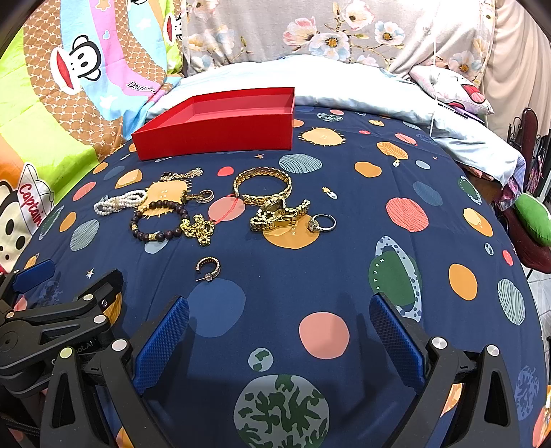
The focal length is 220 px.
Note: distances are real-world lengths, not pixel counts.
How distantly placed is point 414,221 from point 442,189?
9.7 centimetres

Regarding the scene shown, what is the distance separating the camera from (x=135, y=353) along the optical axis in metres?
0.06

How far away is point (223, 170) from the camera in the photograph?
251 mm

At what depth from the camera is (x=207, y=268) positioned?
15.5 cm

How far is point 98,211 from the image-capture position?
20.2 cm

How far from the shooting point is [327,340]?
0.374 ft

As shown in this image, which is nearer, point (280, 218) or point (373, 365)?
point (373, 365)

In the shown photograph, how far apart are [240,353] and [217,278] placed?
0.06 m

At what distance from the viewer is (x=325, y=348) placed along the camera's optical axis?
110mm

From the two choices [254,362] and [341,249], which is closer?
[254,362]

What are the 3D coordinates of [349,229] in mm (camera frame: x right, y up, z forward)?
(60, -4, 176)

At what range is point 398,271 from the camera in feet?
0.47

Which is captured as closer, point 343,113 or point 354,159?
point 354,159

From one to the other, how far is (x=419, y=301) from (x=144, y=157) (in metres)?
0.38

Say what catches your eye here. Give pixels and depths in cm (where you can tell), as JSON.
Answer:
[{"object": "gold chain", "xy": [200, 229]}, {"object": "gold bangle", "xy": [263, 186]}, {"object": "dark bead bracelet", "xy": [158, 222]}, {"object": "gold hoop earring", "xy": [209, 267]}, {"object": "silver ring", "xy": [322, 222]}, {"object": "gold watch", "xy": [279, 215], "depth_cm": 18.2}]

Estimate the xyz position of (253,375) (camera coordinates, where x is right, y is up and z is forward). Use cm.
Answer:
(-1.2, -8.3, 10.1)

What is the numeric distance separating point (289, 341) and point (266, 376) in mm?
25

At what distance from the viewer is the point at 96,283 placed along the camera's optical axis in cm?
10.5
